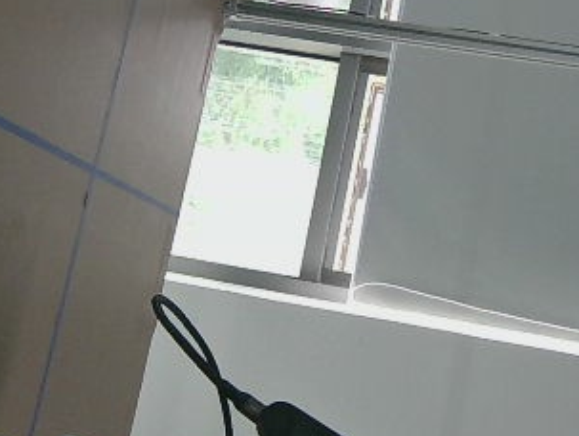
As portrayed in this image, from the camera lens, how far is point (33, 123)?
3.247 feet

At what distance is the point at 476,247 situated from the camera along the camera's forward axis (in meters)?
2.614

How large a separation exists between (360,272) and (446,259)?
26.2cm

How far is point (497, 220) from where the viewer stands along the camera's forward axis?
2.610 metres

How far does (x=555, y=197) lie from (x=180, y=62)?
4.985 feet

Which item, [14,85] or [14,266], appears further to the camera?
[14,266]

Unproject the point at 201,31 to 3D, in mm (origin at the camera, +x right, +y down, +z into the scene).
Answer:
(-146, -312, 1489)

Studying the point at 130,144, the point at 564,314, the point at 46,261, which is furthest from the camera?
the point at 564,314

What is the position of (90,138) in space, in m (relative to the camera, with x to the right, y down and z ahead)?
(-0.252, -0.101, 1.148)

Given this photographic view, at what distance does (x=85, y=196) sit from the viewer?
116.3cm

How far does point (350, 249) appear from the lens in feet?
9.701

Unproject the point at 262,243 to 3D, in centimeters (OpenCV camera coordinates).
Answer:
(-8.9, 8.7, 303.0)

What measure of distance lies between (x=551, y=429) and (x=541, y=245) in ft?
1.720

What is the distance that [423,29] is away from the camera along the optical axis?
1523 mm

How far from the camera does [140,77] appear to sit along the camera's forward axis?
1.265 m

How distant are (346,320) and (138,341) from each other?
1243 millimetres

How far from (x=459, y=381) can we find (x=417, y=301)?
26.2 cm

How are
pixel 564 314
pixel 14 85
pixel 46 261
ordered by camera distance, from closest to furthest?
1. pixel 14 85
2. pixel 46 261
3. pixel 564 314

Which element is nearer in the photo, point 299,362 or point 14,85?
point 14,85

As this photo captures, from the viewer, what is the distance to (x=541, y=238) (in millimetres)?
2579

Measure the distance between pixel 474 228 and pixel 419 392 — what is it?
0.509 m

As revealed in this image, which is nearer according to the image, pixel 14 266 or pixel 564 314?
pixel 14 266

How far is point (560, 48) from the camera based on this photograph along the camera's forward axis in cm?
149.3
